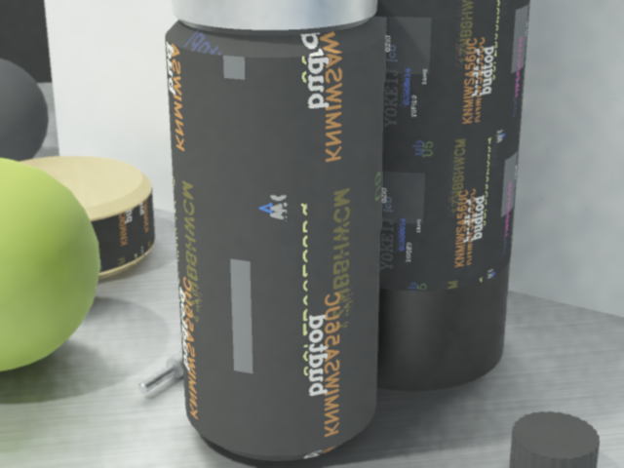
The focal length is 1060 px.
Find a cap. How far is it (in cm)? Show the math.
Position in the image: (553, 442)
Edges: (511, 439), (599, 439)
Size in the image = 599 - 511 = 88 px
Physical size ~ 2.7 cm
Distance from the camera = focal length * physical size / size in the image = 1060 * 2.7 / 88 = 32.5 cm
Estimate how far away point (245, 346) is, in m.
0.322
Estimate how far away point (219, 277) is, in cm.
31.6
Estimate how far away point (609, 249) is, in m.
0.430
